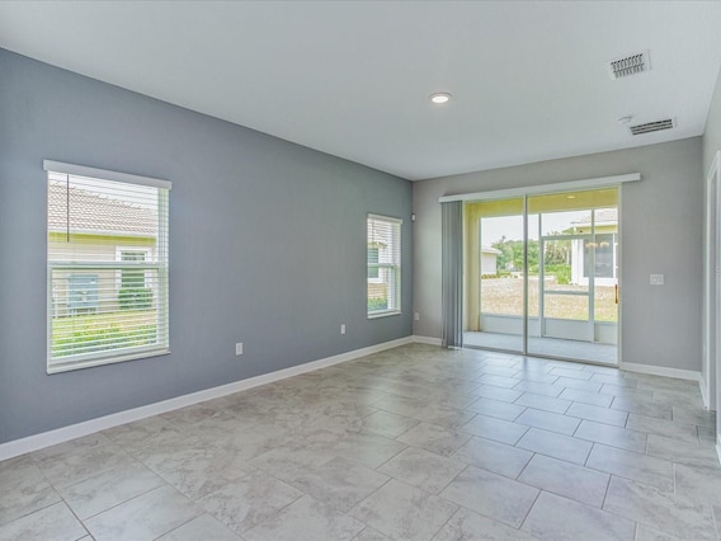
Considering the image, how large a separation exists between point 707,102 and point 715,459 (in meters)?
2.92

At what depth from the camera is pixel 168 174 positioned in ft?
12.0

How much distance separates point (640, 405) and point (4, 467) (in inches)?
195

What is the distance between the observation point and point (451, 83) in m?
3.25

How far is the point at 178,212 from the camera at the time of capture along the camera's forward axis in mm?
3720

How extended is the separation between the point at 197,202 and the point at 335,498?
283cm

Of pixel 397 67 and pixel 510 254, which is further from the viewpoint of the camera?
pixel 510 254

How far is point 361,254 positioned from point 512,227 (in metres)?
2.91

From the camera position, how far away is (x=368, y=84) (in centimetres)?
328

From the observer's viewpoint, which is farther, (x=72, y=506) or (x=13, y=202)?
(x=13, y=202)

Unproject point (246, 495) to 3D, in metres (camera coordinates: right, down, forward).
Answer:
(-0.63, 1.26, 2.31)

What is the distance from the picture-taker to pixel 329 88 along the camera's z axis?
132 inches

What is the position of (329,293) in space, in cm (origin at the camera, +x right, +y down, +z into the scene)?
(-40, 31, 538)

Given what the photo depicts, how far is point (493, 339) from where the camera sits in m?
7.09

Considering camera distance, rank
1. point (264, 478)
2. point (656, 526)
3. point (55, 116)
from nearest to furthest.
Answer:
point (656, 526) < point (264, 478) < point (55, 116)

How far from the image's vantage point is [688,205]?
15.3 ft

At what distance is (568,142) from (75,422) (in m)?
5.52

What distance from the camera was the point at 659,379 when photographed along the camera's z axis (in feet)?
15.4

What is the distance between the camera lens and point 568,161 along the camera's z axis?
548 cm

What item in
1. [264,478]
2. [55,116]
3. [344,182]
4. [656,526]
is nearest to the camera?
[656,526]

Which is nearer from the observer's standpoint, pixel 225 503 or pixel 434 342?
pixel 225 503

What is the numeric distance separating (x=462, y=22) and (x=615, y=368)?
456 cm

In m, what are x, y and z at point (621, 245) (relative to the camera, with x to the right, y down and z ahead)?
(3.21, -0.30, 5.11)
